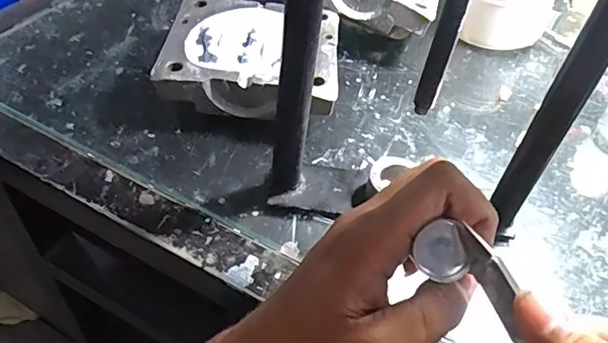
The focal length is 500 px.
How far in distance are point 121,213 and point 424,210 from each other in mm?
192

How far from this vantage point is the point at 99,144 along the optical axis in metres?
0.345

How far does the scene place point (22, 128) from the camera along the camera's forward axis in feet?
1.147

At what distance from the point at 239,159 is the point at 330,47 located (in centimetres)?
11.3

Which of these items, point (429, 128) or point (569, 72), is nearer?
point (569, 72)

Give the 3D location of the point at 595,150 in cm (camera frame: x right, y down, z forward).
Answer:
(22.7, -1.7, 38.9)

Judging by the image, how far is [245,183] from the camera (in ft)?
1.078

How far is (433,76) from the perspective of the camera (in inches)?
9.97

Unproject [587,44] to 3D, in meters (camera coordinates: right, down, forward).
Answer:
(0.132, -0.059, 0.233)

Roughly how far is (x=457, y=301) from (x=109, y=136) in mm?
257

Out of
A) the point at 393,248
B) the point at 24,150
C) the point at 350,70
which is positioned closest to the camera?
the point at 393,248

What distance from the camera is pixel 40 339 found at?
97.1cm

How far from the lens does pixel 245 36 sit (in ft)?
1.243

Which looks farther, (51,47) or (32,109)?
(51,47)

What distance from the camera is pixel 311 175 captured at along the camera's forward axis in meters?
0.334

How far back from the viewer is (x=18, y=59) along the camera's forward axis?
39.6cm

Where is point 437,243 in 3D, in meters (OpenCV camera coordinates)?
(0.054, 0.029, 0.204)

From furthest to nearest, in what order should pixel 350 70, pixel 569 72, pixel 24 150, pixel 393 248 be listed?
pixel 350 70
pixel 24 150
pixel 569 72
pixel 393 248

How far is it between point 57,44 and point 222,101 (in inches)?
6.53

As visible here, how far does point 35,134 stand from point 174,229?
0.422ft

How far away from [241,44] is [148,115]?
86 millimetres

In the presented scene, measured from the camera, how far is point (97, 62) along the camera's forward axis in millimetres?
404
